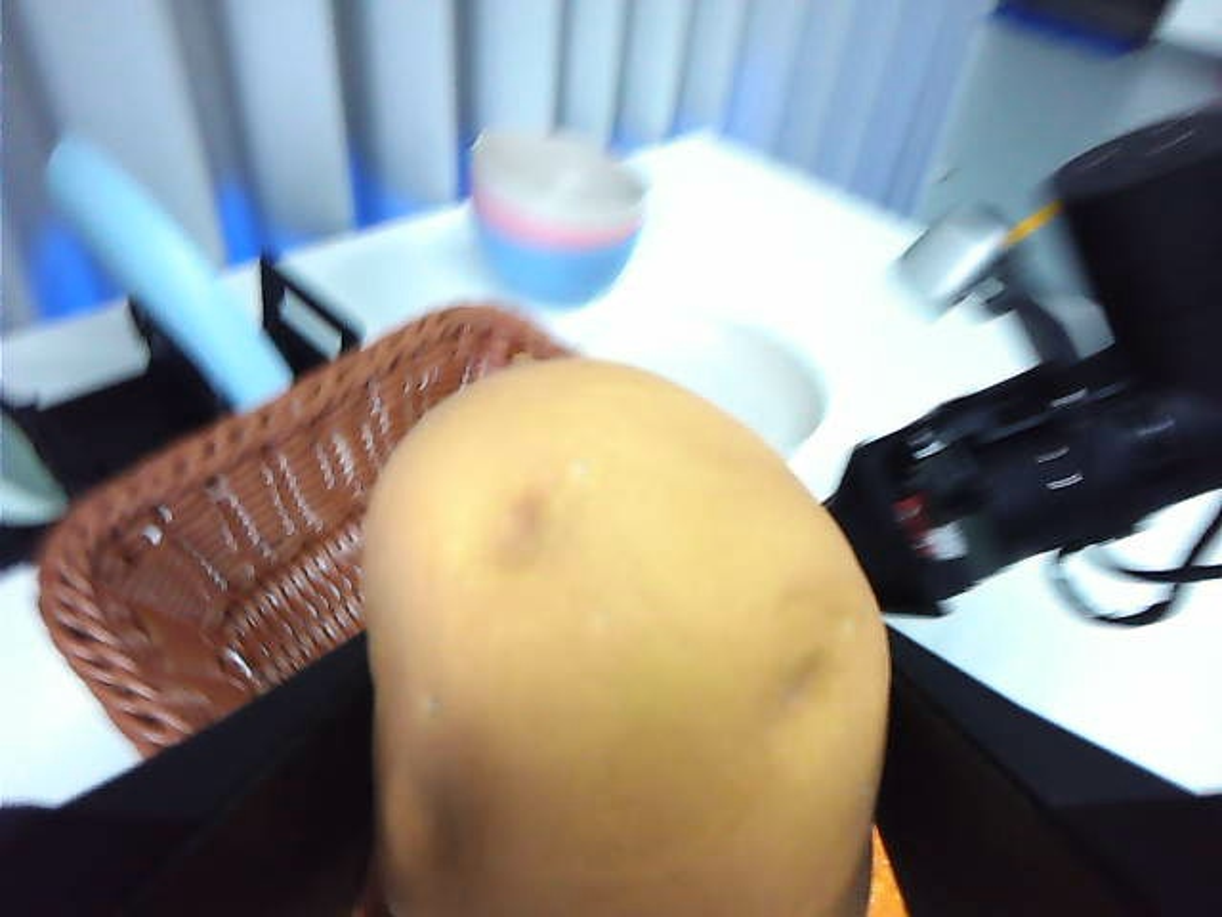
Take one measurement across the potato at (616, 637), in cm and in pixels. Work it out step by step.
Actual span ≈ 5.5 cm
Endpoints: (369, 637), (886, 637)
Span in pixels = 886 - 369 = 517 px
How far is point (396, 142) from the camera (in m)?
0.823
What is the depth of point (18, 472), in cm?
45.7
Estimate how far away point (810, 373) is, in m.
0.685
